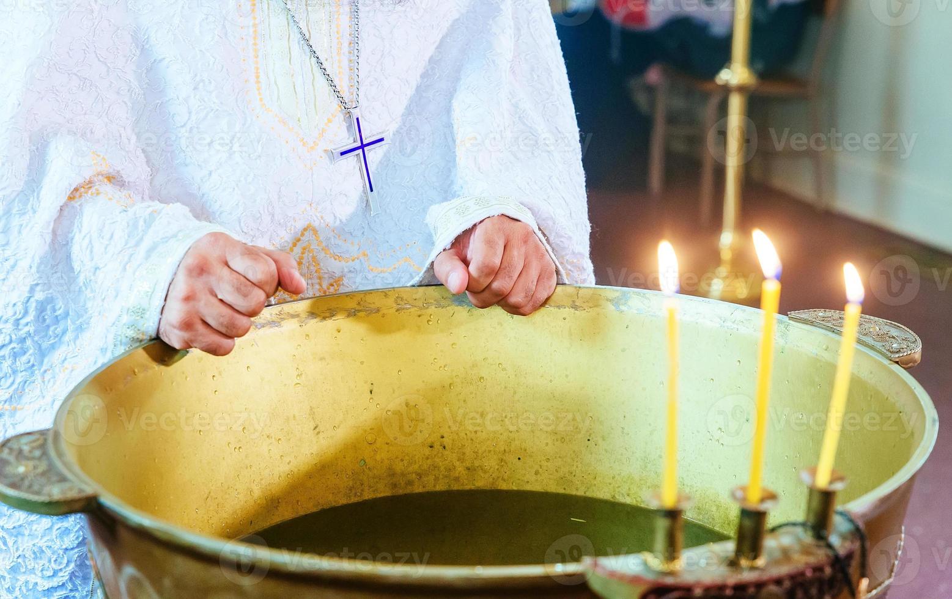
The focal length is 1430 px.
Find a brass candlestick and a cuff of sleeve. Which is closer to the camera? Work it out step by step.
Brass candlestick: pixel (667, 533), depth ≈ 84.0 cm
Cuff of sleeve: pixel (468, 218), depth ≈ 140.8 cm
Compare the depths: 84.0 < 140.8
Closer to the camera: brass candlestick
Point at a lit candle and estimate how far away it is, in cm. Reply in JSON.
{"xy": [765, 358], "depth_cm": 82.5}
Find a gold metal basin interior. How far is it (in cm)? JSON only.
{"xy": [472, 419], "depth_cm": 141.6}
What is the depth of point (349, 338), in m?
1.366
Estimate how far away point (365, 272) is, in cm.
159.1
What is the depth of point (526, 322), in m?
1.408
